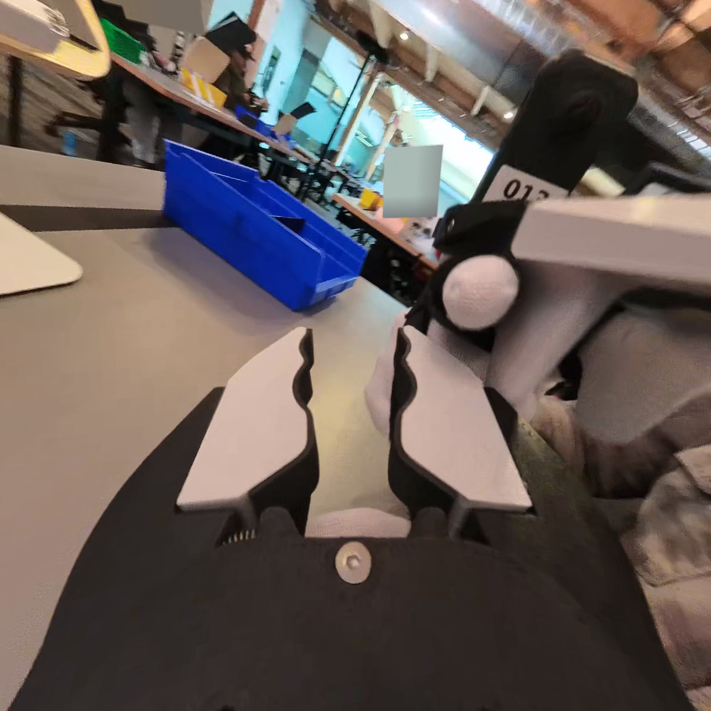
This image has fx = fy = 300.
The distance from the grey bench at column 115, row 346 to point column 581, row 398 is 31.4 cm.
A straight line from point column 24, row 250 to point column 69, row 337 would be 11.5 cm long.
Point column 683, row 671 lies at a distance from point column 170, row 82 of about 311.5 cm.
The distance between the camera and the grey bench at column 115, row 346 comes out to 24.8 cm.
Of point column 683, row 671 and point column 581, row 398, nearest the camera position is point column 581, row 398.
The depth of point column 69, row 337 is 23.1 cm.
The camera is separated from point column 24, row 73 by 280.5 cm.
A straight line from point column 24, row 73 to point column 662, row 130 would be 608.5 cm long.
